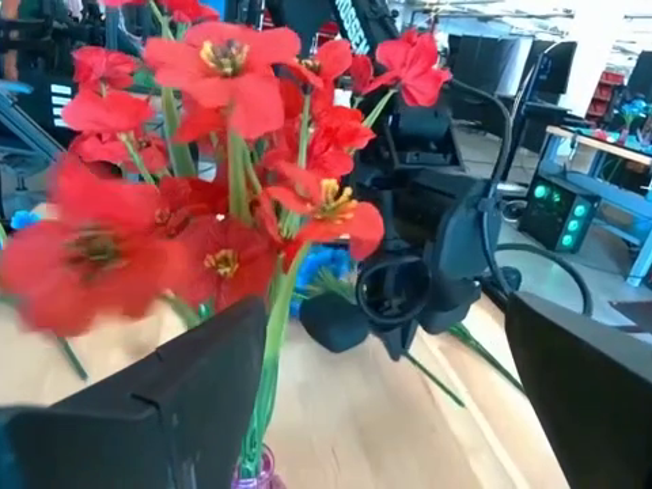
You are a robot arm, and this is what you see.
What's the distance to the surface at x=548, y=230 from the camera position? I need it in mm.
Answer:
Maybe 3470 millimeters.
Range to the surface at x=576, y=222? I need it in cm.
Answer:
331.7 centimeters, roughly.
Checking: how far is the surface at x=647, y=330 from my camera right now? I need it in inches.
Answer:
97.6 inches.
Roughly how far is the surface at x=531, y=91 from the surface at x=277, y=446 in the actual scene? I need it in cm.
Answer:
About 423.9 centimeters.
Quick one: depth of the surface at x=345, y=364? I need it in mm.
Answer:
It's 502 millimeters away.
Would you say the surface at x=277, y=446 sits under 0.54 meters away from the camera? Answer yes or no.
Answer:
yes
